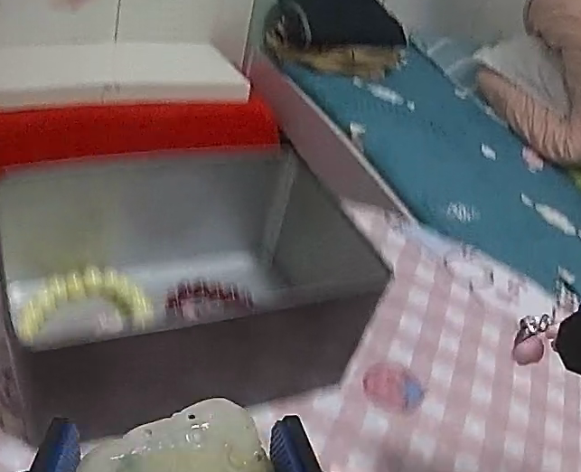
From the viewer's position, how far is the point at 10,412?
0.198 metres

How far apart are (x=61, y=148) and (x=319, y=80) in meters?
0.641

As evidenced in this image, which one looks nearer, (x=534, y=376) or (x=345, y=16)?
(x=534, y=376)

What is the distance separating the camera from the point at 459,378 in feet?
0.916

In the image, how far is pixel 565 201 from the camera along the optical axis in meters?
1.227

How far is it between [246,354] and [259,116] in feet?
3.880

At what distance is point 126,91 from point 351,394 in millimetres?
1103

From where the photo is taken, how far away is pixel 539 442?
258 millimetres

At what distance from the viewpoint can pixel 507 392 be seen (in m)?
0.279

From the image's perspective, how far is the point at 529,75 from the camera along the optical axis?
56.47 inches

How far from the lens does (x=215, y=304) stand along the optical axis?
26.9 cm

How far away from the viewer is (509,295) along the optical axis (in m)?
0.348

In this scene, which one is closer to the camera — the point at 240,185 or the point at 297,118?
the point at 240,185

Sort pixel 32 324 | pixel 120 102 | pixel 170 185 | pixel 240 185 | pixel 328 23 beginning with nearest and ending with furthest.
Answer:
1. pixel 32 324
2. pixel 170 185
3. pixel 240 185
4. pixel 120 102
5. pixel 328 23

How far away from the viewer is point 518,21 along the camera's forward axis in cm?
189.4

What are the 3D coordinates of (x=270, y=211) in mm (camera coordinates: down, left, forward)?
(-13, 10, 294)

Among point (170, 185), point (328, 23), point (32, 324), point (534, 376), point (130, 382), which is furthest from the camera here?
point (328, 23)

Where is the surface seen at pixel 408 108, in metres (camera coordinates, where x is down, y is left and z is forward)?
(-0.316, -0.302, 1.358)

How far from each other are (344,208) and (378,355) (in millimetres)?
81

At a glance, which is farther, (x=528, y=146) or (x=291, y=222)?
(x=528, y=146)

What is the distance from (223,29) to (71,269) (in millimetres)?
1422

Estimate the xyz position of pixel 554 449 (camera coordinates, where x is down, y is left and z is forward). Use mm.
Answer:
(105, -143, 256)

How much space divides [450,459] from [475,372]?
0.062 metres
